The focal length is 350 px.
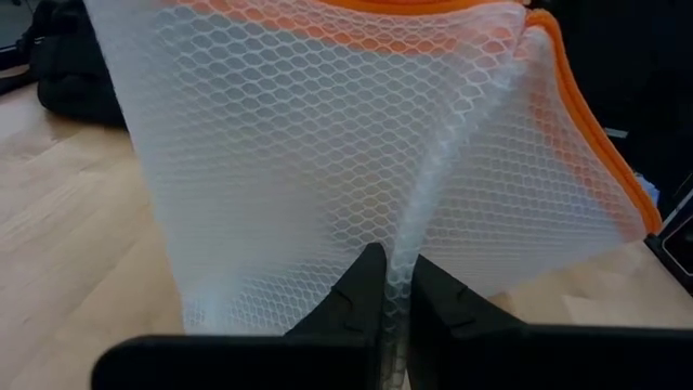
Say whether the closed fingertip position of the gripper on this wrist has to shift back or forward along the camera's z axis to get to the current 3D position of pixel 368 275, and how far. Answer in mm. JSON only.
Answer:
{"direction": "back", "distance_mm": 30}

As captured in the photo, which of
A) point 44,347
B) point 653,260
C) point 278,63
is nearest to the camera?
point 278,63

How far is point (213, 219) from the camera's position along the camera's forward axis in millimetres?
133

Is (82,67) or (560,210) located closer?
(560,210)

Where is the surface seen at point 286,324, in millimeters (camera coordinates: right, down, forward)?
(-26, 53, 147)

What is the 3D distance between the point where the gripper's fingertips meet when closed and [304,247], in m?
0.036

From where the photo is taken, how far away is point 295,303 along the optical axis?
0.144 metres

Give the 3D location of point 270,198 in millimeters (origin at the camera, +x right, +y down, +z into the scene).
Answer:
(-28, 0, 126)

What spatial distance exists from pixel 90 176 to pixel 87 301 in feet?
0.440

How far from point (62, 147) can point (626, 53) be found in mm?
809

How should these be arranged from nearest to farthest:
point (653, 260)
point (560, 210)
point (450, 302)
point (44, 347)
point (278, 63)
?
1. point (450, 302)
2. point (278, 63)
3. point (560, 210)
4. point (44, 347)
5. point (653, 260)

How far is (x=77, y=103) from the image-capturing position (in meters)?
0.339

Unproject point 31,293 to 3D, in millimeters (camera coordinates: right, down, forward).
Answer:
(-177, 53, 194)

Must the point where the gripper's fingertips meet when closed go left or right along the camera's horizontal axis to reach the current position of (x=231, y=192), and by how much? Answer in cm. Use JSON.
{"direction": "left", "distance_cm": 5.3}

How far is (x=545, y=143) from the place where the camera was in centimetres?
11.8

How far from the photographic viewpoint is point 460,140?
0.343 feet

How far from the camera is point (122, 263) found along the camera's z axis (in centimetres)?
22.0

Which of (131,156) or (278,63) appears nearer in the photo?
(278,63)

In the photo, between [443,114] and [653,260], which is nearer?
[443,114]

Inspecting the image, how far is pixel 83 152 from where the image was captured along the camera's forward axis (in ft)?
1.014

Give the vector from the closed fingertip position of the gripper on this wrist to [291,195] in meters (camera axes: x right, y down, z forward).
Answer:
(-0.030, -0.020, 0.015)

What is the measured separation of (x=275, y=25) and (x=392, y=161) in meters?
0.055

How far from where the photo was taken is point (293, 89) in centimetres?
11.0

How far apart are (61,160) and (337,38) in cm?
30.6

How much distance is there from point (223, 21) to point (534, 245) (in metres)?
0.140

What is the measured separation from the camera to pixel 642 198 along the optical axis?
0.423ft

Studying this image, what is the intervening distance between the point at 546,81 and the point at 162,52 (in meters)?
0.117
